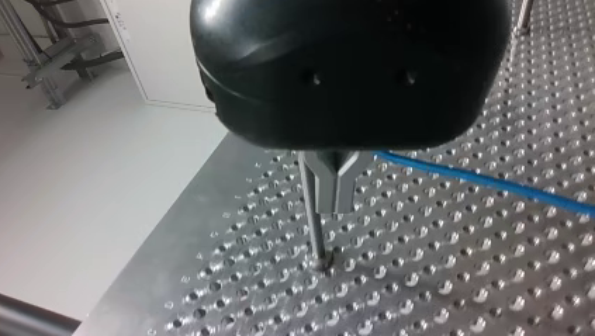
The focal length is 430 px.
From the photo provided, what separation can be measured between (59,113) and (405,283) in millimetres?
1881

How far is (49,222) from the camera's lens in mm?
1332

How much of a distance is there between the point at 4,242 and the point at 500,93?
1.434 metres

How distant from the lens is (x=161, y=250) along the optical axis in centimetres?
31.1

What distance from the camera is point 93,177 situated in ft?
4.790

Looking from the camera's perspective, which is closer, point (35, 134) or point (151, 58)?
point (151, 58)

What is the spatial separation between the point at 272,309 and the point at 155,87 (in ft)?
5.125

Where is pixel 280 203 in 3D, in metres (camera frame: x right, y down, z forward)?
(-0.013, 0.027, 0.332)

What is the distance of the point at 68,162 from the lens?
1541 mm

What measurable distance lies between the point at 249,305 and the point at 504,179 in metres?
0.211

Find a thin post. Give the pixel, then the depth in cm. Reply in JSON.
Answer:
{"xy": [315, 234], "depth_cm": 26.6}

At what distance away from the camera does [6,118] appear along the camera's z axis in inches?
71.74

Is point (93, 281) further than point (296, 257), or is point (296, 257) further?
point (93, 281)

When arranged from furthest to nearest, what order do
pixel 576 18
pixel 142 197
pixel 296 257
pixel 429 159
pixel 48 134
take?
pixel 48 134 > pixel 142 197 > pixel 576 18 > pixel 429 159 > pixel 296 257

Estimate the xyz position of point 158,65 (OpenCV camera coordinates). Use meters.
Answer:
(-0.511, -0.376, 1.590)

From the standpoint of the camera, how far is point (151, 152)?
1516 mm

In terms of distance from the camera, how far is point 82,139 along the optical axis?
1.632 metres

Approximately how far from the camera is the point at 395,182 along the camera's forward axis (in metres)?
0.335

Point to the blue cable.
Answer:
(491, 182)
